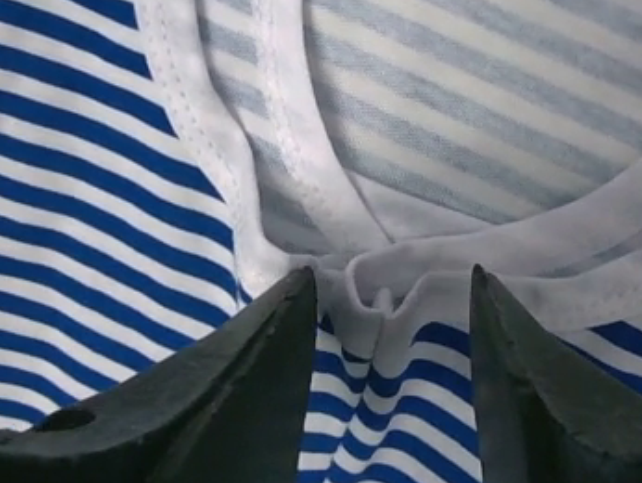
Input: i need the depth for the point at x=475, y=220
Give it in cm.
Output: 15.5
Input: How far is the point at x=509, y=465 away from the point at x=344, y=49 (cm)?
Output: 9.6
Input: Calculate the distance from the point at x=19, y=474 to the point at x=179, y=151. Give it in cm.
Output: 12.2
Input: If you measured straight from the point at x=112, y=179 to the point at x=294, y=426 with a ruler, what would you get (cm)?
Output: 7.7
Input: How far back from the point at x=294, y=426 is the point at x=344, y=49 along the optical axis (cm)?
Output: 2.4
Input: Find the depth of the point at x=179, y=151. Give it in cm.
Output: 16.4
Input: Checking: how far is the point at x=19, y=474 from my camera right now (cm)?
Output: 4.7
